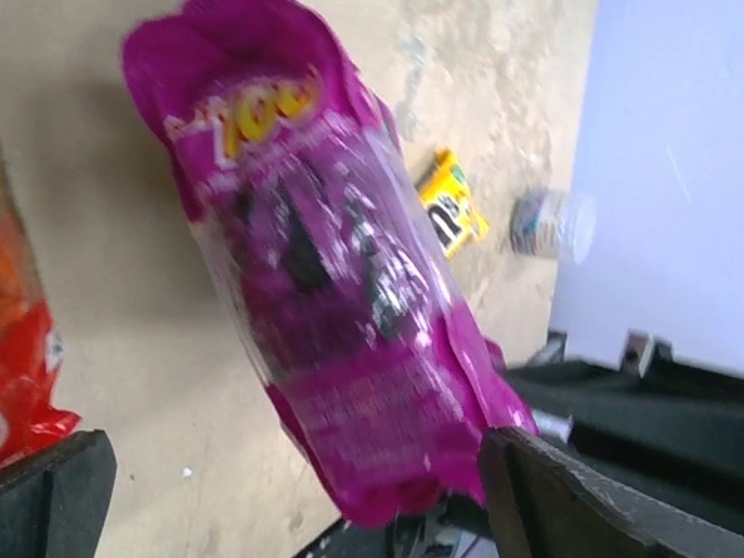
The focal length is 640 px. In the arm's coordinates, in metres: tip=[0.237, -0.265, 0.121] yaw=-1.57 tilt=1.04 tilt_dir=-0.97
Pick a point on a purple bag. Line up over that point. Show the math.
Purple bag: pixel (389, 394)
Spot straight below the gripper: (30, 345)
Error right in the image ≈ 0.026 m
Error up in the image ≈ 0.005 m, after correcting for the viewing angle (in raw pixels, the point is below the landing spot)
Image right, in the arm's axes = (cos(yaw), sin(yaw)) = (cos(-1.57), sin(-1.57)) = (0.001, -1.000)
Image up, in the arm's axes = (-sin(yaw), cos(yaw)) = (1.000, 0.001)
Move = error right × image right + error up × image up = 0.026 × (0.001, -1.000) + 0.005 × (1.000, 0.001) = (0.005, -0.026) m
Target = tip + move = (0.237, -0.265) + (0.005, -0.026) = (0.242, -0.291) m
Length of the move = √(0.005² + (-0.026)²) = 0.026 m
Lined up already (within 0.02 m)? 0.026 ≥ 0.02, so no
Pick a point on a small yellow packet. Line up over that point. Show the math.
Small yellow packet: pixel (459, 224)
Spot straight below the gripper: (30, 345)
Error right in the image ≈ 0.251 m
Error up in the image ≈ 0.013 m
Image right, in the arm's axes = (cos(yaw), sin(yaw)) = (cos(-1.57), sin(-1.57)) = (0.001, -1.000)
Image up, in the arm's axes = (-sin(yaw), cos(yaw)) = (1.000, 0.001)
Move = error right × image right + error up × image up = 0.251 × (0.001, -1.000) + 0.013 × (1.000, 0.001) = (0.013, -0.251) m
Target = tip + move = (0.237, -0.265) + (0.013, -0.251) = (0.250, -0.516) m
Length of the move = √(0.013² + (-0.251)²) = 0.251 m
Lined up already (within 0.02 m)? 0.251 ≥ 0.02, so no
